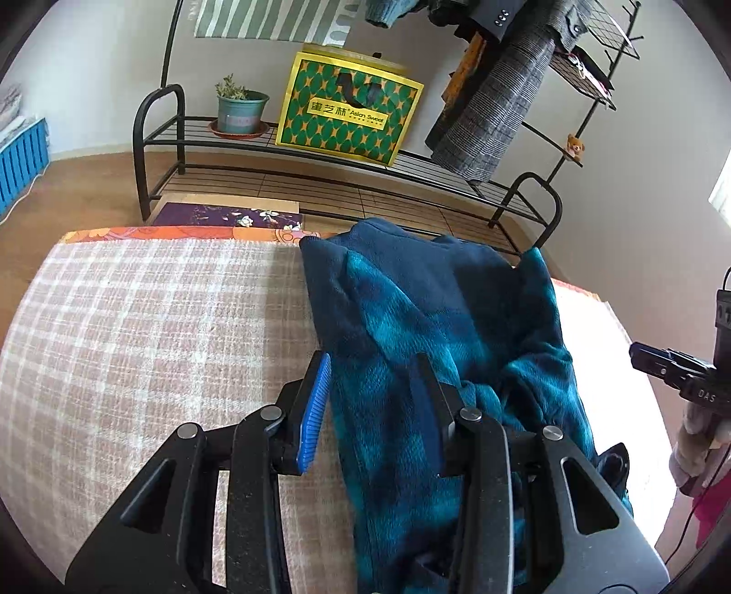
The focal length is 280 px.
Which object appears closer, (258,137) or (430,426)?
(430,426)

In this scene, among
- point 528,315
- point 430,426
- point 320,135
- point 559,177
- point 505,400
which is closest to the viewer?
point 430,426

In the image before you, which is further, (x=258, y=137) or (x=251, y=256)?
(x=258, y=137)

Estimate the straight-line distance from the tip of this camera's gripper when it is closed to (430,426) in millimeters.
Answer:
55

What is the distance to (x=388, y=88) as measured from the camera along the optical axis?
0.573 m

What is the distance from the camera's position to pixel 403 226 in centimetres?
96.6

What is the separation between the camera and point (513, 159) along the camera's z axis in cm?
119.4

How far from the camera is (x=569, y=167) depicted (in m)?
1.142

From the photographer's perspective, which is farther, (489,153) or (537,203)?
(537,203)

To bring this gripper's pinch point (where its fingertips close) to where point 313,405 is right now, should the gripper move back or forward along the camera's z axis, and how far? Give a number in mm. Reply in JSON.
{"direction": "back", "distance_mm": 47}

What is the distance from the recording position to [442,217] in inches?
43.90

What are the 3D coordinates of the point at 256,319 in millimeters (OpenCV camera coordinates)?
(-99, 29, 240)

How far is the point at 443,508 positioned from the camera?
0.130 m

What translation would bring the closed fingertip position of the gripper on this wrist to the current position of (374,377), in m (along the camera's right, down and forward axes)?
(0.006, 0.025, 0.050)

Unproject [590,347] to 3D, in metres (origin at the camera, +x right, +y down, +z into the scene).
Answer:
(0.408, 0.110, 0.382)

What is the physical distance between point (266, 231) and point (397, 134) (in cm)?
53.2

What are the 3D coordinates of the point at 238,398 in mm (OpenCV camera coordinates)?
(-98, 85, 189)

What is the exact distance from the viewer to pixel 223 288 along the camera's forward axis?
25.0cm

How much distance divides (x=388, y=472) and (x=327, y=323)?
0.120 metres

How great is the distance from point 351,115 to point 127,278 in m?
0.622

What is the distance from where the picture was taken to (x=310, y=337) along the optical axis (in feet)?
0.793

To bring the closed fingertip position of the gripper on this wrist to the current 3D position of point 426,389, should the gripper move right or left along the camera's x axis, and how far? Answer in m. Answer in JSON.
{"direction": "right", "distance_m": 0.023}

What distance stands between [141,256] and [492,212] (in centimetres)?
150.1

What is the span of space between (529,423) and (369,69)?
74.3 centimetres

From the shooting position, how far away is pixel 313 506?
0.151 metres

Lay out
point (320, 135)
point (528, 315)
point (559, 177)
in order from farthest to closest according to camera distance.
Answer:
point (559, 177) → point (320, 135) → point (528, 315)

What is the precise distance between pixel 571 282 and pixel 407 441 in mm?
1451
